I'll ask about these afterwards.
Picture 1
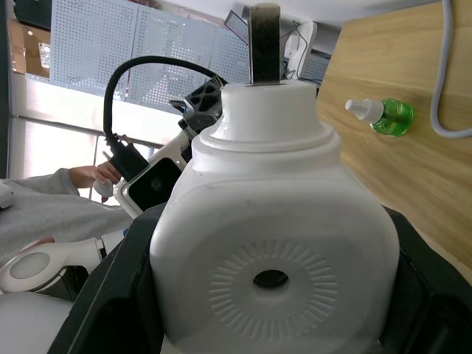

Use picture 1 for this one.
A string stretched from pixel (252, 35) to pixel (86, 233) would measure 0.800 m.
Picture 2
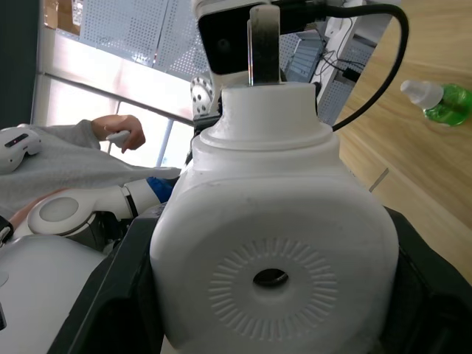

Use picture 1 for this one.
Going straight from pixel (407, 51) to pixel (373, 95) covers 0.072 m.
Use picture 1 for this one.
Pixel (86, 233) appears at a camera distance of 0.742 m.
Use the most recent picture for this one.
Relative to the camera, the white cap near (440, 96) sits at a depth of 0.321 m.
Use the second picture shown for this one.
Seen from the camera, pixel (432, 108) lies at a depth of 0.332 m.
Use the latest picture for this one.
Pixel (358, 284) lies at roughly 0.064 m from the camera.
